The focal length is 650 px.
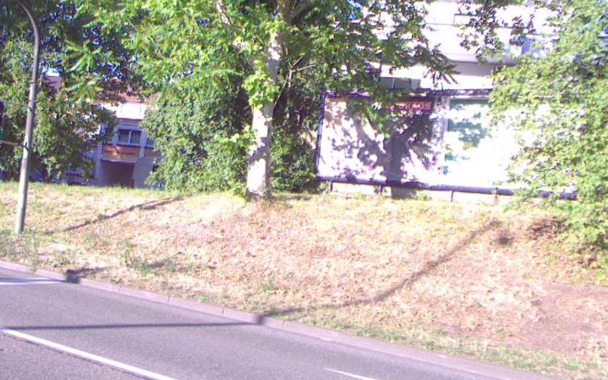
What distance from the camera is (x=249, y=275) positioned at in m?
12.4

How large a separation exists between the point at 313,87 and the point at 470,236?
383 inches

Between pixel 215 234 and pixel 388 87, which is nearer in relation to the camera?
pixel 215 234

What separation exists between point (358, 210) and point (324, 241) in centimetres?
204

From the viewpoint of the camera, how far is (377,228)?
14.8 metres

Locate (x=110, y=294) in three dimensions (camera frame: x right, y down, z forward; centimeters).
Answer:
(-308, 161, 1009)

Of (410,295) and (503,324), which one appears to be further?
(410,295)

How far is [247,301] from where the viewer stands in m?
9.98

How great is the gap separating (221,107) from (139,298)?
11551 mm

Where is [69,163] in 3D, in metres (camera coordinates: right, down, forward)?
(-9.75, -1.07, 26.16)

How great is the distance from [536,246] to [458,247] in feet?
4.66

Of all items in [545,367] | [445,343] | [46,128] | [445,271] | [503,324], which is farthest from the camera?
[46,128]

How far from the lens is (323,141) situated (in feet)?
71.5

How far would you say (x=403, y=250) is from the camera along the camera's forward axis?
44.6 ft

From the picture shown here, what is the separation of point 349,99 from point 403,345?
13635 millimetres

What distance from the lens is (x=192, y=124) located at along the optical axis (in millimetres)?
22247

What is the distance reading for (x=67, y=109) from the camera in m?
27.0

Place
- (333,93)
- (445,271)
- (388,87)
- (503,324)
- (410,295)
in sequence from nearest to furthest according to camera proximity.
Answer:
(503,324) < (410,295) < (445,271) < (388,87) < (333,93)

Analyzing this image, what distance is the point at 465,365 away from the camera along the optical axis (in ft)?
27.0

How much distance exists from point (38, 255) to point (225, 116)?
33.5ft

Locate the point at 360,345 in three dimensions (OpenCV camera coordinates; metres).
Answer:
(0.73, 1.99, 8.78)

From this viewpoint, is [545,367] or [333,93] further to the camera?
[333,93]

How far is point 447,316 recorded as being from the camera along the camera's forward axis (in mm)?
11037
